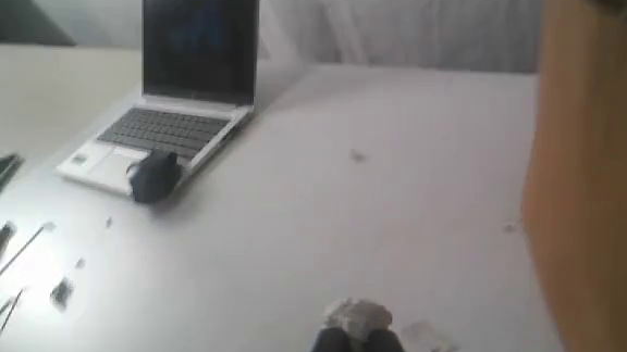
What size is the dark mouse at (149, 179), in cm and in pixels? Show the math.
Physical span ≈ 6.7 cm
Opposite edges: (132, 188), (178, 165)
Span in the image = √((178 - 132)² + (188 - 165)²) = 51 px
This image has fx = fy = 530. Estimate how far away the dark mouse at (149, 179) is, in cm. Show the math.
Depth = focal length × physical span / span in the image = 530 × 6.7 / 51 = 69.6 cm
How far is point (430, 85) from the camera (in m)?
0.73
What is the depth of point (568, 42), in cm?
30.5
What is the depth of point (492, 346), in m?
0.44
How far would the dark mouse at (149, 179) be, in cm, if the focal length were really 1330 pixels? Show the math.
Depth = focal length × physical span / span in the image = 1330 × 6.7 / 51 = 174.7 cm
